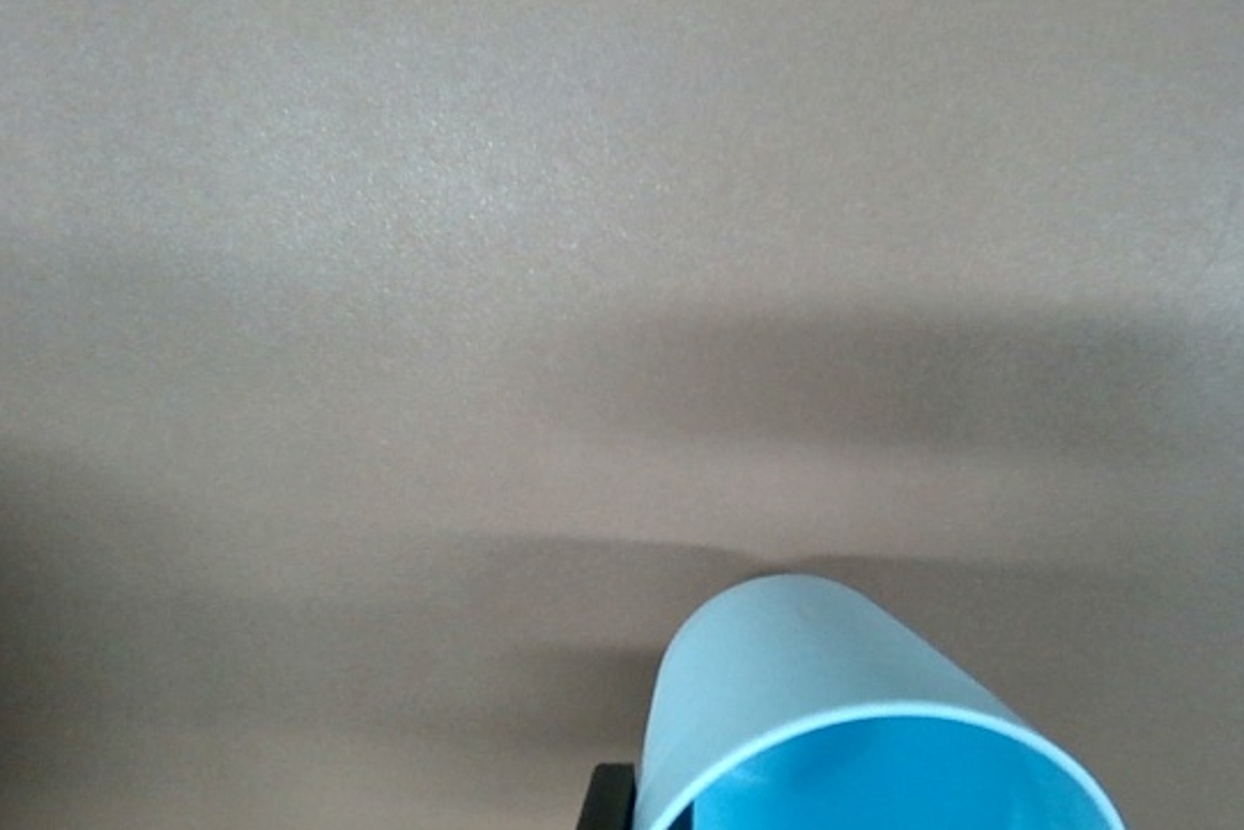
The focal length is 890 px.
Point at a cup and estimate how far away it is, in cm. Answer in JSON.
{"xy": [835, 755], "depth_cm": 21.6}
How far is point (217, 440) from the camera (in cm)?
21.6
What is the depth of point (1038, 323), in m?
0.20
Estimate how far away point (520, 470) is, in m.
0.21
